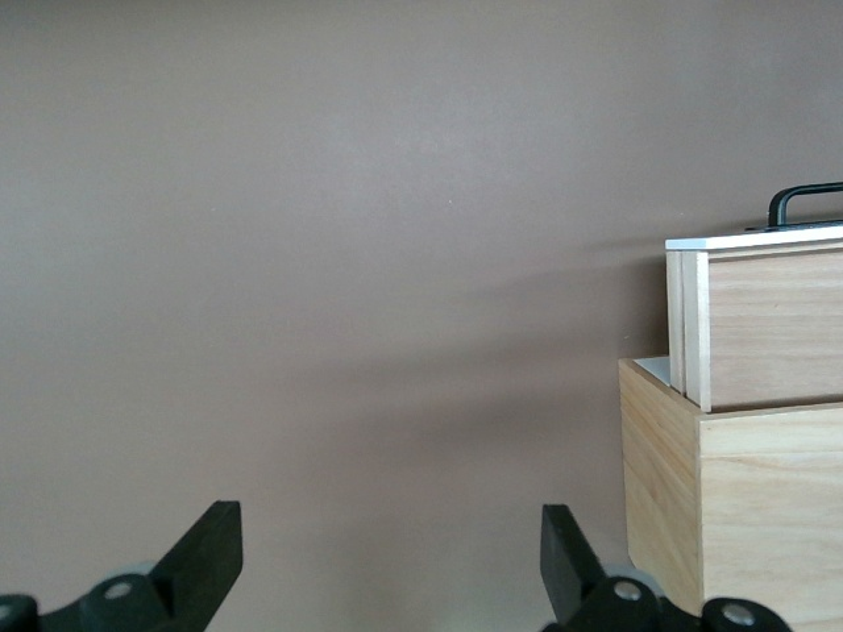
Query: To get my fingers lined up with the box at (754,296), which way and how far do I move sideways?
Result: right 29.9 cm
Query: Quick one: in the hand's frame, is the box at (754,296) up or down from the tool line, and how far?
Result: up 5.9 cm
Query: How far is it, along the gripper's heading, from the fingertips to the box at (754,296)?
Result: 28.9 cm
